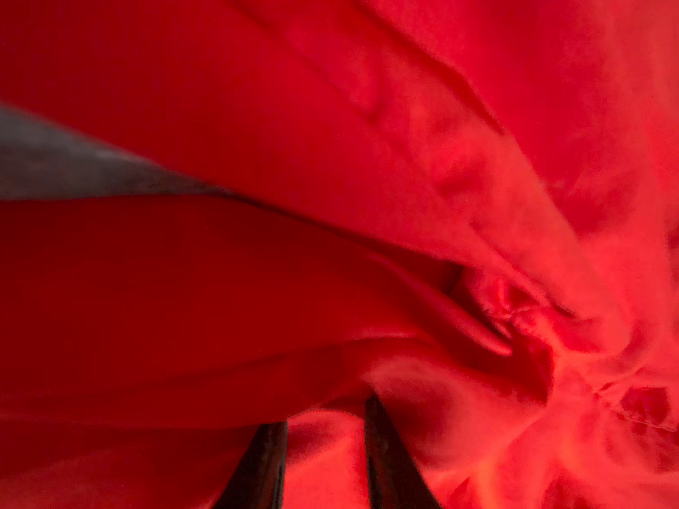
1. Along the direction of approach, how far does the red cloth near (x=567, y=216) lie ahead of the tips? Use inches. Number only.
1.1
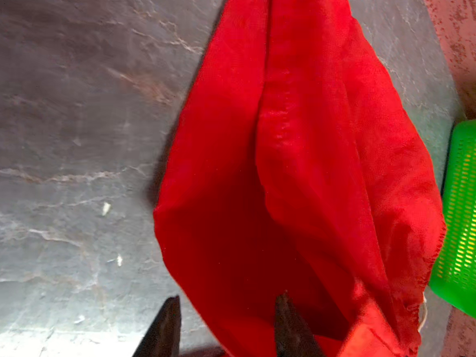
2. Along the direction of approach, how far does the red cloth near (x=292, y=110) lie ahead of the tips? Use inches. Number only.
4.8
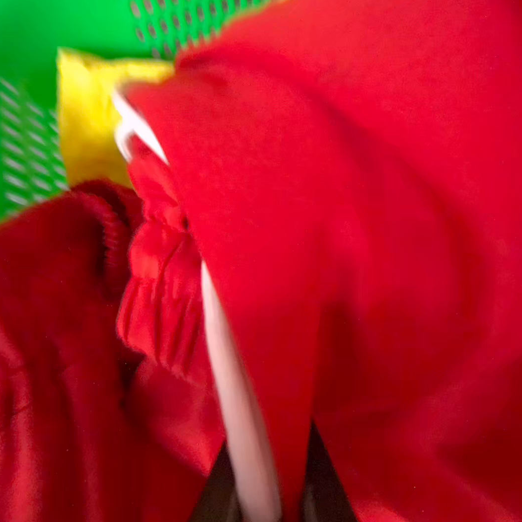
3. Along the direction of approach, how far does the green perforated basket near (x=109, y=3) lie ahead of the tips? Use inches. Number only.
5.5
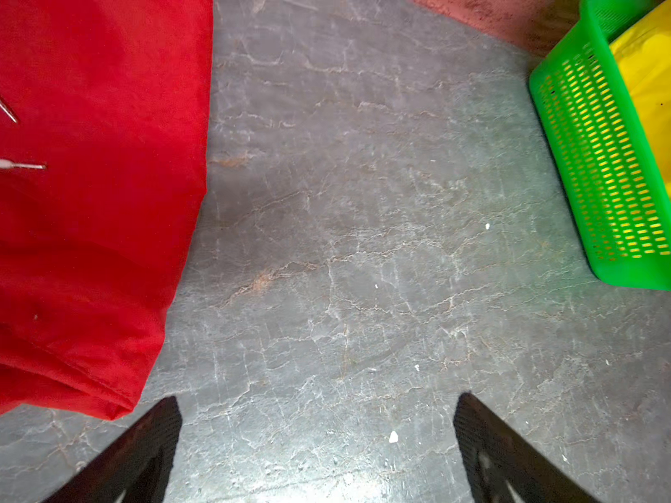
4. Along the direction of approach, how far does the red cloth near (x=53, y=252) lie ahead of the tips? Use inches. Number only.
3.3
